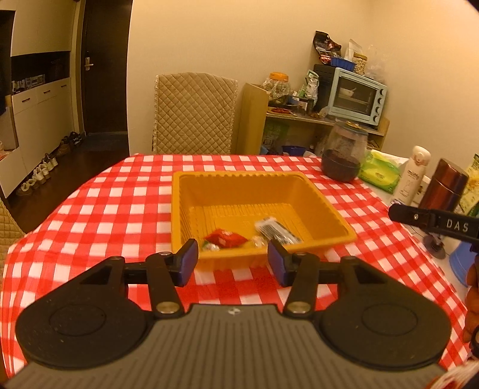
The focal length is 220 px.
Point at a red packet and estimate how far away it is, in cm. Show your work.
Location: (225, 238)
Edges: (208, 234), (242, 245)
Size in the image = √((242 - 208)² + (245 - 234)²) = 36 px
Actual size ≈ 5.7 cm
Depth = focal length · actual size / size in the image = 220 · 5.7 / 36 = 34.8 cm
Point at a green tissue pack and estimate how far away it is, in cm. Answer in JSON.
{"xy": [379, 171], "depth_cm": 61.6}
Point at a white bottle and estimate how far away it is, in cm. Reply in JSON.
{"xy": [412, 174], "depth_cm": 48.1}
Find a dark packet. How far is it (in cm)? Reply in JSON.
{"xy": [276, 230], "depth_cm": 37.0}
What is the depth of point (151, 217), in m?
0.392
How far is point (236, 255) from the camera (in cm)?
26.0
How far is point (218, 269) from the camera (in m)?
0.311
